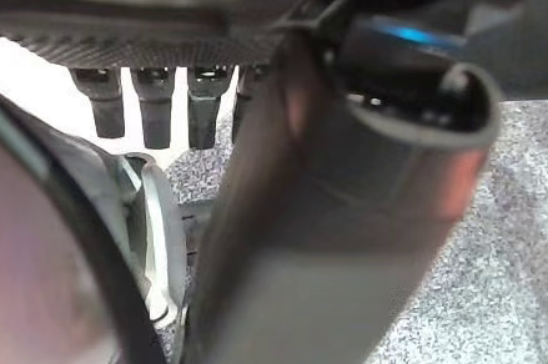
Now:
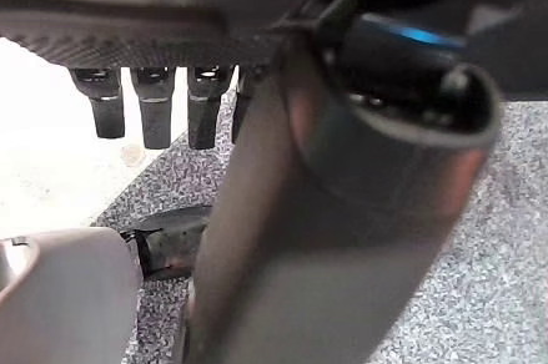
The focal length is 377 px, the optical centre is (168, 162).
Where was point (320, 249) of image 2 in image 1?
on the gripper
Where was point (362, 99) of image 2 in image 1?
on the gripper
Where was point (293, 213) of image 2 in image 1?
on the gripper
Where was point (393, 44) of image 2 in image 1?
on the gripper
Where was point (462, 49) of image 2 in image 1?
on the gripper
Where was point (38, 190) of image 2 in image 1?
hidden
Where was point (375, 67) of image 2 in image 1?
on the gripper
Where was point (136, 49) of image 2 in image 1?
on the gripper
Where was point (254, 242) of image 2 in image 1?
on the gripper
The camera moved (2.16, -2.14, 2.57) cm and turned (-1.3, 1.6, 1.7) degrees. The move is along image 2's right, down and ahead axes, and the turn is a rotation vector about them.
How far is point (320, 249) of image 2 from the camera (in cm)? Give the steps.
Same point in image 1: it moves with the camera, so can't triangulate
Depth by eye ≈ 6.0 cm
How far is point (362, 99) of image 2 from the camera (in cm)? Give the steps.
Same point in image 1: it moves with the camera, so can't triangulate
Depth by eye ≈ 5.4 cm
